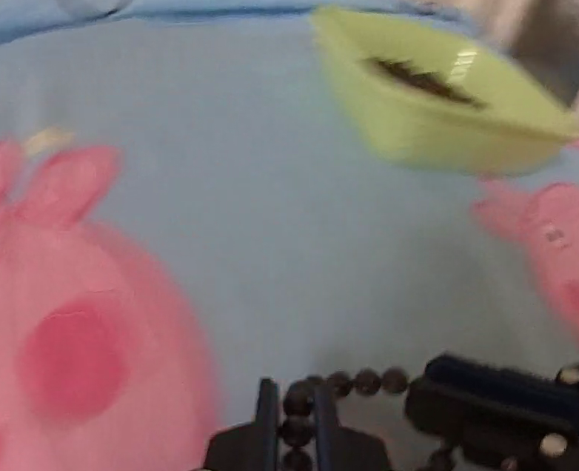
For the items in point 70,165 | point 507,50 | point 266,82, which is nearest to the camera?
point 70,165

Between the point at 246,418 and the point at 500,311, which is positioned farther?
the point at 500,311

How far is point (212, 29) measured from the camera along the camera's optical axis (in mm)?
389

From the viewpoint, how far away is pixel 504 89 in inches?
13.49

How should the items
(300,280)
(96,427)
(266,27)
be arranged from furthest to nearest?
(266,27), (300,280), (96,427)

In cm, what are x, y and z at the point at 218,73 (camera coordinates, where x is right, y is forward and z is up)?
(-5.1, 31.6, 11.9)

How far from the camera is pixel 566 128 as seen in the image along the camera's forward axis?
277 millimetres

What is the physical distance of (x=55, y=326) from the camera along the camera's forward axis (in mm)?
147

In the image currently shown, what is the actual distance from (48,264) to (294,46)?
30.7cm

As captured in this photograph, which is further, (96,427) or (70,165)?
(70,165)

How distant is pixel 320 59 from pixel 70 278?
297mm

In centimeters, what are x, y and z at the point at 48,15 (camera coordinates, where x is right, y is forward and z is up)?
(-20.7, 32.6, 19.9)

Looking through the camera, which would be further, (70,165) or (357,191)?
(357,191)

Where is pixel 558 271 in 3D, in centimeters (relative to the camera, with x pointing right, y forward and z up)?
(16.0, 23.7, -1.7)

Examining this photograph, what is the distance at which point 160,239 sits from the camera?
188mm

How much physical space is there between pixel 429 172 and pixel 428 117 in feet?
0.159

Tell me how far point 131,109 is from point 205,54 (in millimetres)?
111

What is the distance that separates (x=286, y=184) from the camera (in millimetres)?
233

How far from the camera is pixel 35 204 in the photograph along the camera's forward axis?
187 millimetres

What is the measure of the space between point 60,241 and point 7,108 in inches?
5.24

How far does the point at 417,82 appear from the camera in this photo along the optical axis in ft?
1.152

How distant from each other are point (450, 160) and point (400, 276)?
4.24 inches

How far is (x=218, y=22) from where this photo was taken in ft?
1.327
